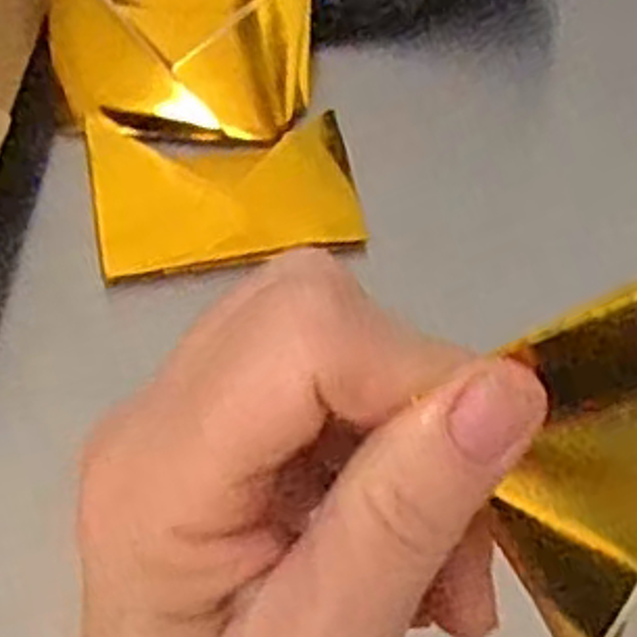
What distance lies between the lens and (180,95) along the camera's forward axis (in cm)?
46.5

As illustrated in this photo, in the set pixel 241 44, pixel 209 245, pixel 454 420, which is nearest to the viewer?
pixel 454 420

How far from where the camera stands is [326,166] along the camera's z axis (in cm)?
45.9

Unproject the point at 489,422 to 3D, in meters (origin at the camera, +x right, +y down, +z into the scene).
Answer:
(0.027, 0.017, 0.186)

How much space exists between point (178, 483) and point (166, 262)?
257 mm

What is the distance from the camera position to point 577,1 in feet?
1.833

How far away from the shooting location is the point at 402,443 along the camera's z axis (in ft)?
0.611

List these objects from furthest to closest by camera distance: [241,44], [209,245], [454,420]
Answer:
1. [241,44]
2. [209,245]
3. [454,420]

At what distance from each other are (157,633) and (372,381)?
2.20 inches

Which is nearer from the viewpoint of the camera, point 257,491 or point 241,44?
point 257,491

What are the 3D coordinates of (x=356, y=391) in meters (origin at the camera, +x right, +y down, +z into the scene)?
(0.006, 0.012, 0.185)

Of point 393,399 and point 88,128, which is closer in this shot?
point 393,399

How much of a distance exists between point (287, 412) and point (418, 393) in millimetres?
21

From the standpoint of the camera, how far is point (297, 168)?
45.6cm

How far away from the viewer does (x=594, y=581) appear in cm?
20.4

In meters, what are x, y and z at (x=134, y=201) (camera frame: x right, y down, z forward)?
(-0.069, -0.044, 0.441)

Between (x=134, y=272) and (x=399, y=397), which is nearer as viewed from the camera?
(x=399, y=397)

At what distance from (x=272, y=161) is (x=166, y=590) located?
285 mm

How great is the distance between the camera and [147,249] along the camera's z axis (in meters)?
0.437

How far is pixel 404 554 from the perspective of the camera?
18.5 centimetres

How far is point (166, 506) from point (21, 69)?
31.4 centimetres

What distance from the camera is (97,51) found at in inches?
17.94
